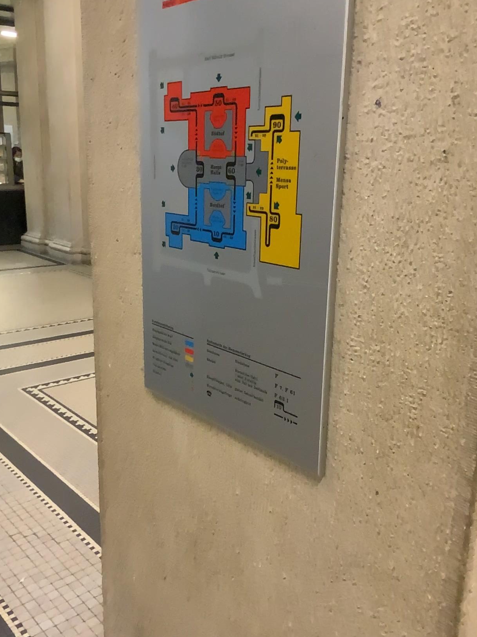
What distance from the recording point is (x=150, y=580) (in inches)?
49.4

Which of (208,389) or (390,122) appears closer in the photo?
(390,122)

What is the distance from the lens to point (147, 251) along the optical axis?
1061 millimetres

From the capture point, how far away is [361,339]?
0.75m

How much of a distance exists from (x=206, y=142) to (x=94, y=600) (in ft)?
6.31

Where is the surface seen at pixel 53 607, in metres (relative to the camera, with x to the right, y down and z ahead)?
(-0.66, 1.03, 2.24)

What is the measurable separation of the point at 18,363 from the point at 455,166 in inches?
179

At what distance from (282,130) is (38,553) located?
2.29 meters

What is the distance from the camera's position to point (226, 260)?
0.90 meters

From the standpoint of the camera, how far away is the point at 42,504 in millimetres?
2901

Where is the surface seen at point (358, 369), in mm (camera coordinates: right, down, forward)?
(147, 62, 764)

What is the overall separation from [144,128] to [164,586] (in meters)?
0.85

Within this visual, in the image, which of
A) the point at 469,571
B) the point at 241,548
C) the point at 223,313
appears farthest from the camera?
the point at 241,548

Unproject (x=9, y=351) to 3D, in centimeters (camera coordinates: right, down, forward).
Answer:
(-179, 26, 489)

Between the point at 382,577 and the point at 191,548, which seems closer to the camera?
the point at 382,577

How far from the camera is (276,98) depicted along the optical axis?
30.7 inches

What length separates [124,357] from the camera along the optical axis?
1203mm

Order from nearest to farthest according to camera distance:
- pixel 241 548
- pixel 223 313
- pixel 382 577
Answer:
pixel 382 577 < pixel 223 313 < pixel 241 548

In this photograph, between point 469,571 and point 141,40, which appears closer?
point 469,571

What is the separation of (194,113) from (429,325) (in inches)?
18.3

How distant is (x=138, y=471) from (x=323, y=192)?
2.36ft

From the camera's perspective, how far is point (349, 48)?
2.29 feet

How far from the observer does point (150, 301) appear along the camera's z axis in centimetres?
108
